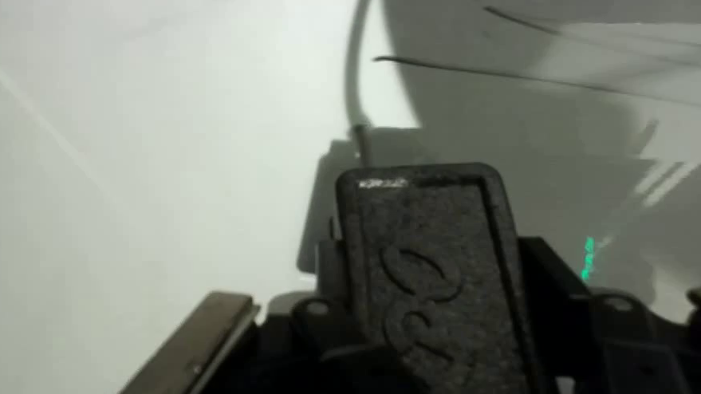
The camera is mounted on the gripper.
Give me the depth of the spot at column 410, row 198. The distance from the camera to the spot at column 410, row 198 is 15.8 cm.
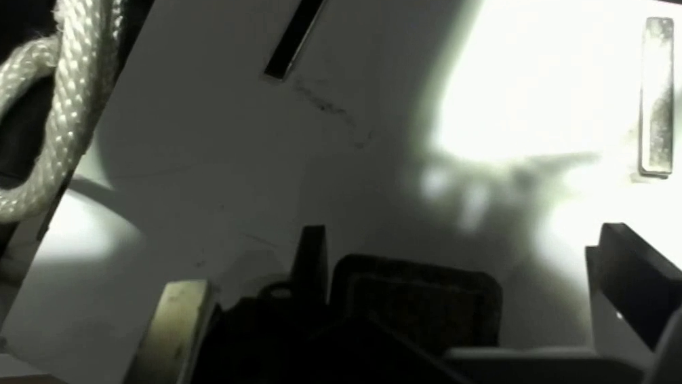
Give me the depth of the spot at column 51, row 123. The distance from the camera to the spot at column 51, row 123 is 23.9 cm.
